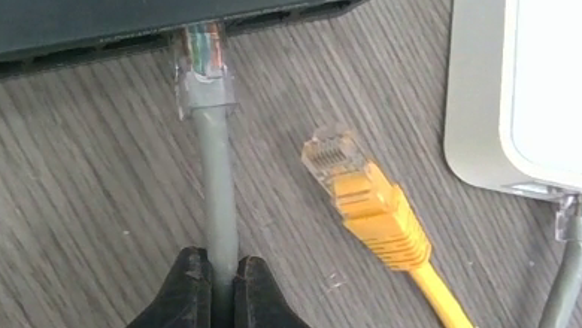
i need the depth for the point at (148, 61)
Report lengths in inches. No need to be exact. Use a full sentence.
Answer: The distance from the camera to the point at (148, 61) is 6 in.
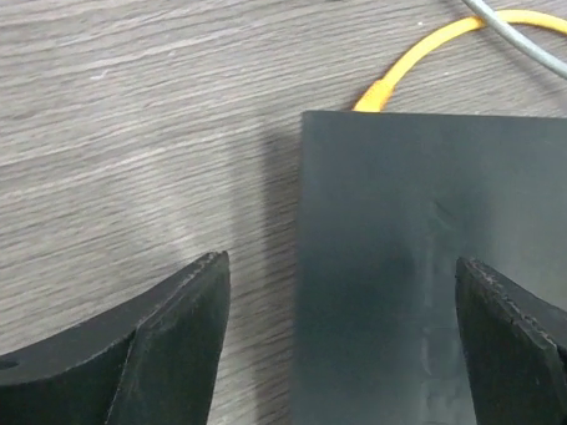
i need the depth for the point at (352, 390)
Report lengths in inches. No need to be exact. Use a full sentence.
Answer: The distance from the camera to the point at (352, 390) is 7 in.
